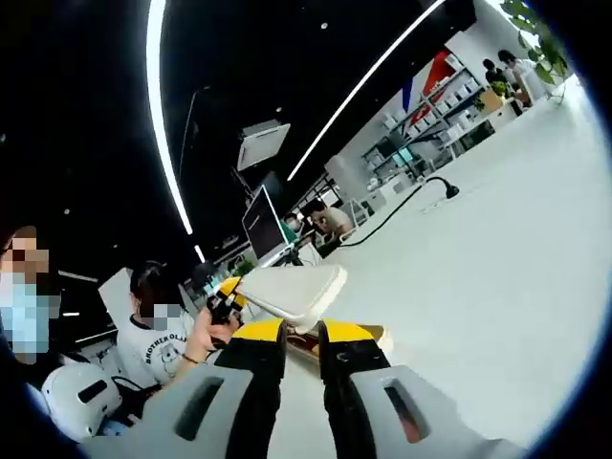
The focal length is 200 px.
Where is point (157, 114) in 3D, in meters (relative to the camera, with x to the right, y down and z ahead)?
(-1.313, -1.028, 1.227)

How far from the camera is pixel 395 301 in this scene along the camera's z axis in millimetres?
204

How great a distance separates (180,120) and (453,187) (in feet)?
9.837

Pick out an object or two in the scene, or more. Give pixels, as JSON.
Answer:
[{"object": "white table", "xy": [478, 287]}, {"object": "seated person", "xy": [158, 335]}]

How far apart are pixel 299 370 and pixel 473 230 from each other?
274 millimetres

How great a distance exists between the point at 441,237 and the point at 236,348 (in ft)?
0.989

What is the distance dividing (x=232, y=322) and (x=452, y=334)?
365mm

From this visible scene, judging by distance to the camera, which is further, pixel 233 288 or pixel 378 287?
pixel 233 288

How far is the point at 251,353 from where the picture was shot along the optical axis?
0.070m

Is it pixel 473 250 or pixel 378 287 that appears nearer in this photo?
pixel 473 250

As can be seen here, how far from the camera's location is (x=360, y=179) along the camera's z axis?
5594 millimetres

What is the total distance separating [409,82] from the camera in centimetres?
346.5

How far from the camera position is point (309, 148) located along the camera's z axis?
4.704 m

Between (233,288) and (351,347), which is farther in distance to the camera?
(233,288)

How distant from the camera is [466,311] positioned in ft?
0.361

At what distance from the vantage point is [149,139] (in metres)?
1.896

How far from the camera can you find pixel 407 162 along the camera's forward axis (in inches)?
129.45

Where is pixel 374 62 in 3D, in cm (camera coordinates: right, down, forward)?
(122.7, -289.0, 244.7)
